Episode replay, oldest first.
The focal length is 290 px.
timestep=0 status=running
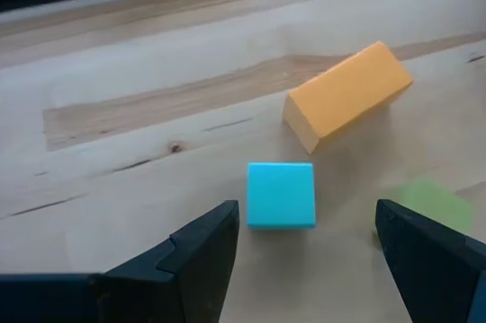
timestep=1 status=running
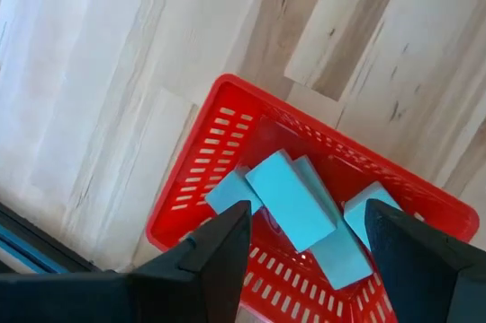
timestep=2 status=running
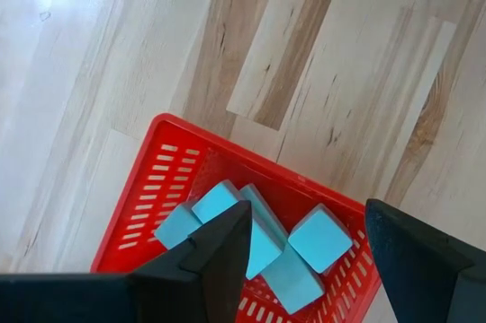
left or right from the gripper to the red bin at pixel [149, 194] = left
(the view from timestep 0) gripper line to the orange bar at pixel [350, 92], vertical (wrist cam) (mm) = up by 39
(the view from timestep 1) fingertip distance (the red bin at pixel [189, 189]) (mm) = 107
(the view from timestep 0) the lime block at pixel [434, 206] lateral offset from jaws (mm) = right by 60
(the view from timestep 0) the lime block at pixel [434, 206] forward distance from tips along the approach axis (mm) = 24
